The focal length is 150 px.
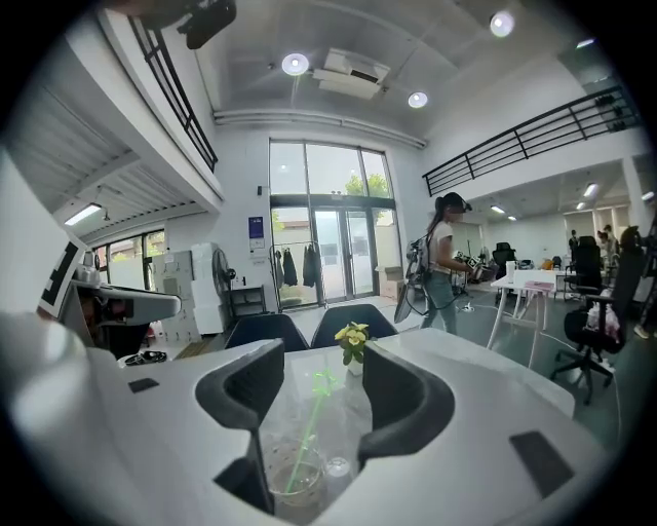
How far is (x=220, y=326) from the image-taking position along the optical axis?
7.602 feet

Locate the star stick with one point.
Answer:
(311,425)

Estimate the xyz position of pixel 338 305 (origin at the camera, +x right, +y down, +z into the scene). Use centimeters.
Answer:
(28.1, 90.5, 350.7)

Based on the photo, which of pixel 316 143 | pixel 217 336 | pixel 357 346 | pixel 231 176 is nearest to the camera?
pixel 357 346

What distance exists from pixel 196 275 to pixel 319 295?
2573 millimetres

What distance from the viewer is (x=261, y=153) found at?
294.3 cm

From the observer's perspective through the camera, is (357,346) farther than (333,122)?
No

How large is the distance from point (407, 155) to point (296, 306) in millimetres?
5540

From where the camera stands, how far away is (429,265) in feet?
3.757

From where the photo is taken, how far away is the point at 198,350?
6.210ft

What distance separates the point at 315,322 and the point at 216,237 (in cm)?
256.1

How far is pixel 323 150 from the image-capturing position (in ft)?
11.916

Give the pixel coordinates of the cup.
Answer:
[292, 483]

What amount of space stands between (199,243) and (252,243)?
3.300 ft

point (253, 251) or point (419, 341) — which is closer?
point (419, 341)

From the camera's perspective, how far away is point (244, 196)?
9.412ft

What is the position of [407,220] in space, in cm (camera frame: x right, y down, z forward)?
(223.5, -127.3, 390.6)

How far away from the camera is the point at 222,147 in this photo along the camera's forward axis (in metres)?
2.651

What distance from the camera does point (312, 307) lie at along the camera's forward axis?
3527 millimetres
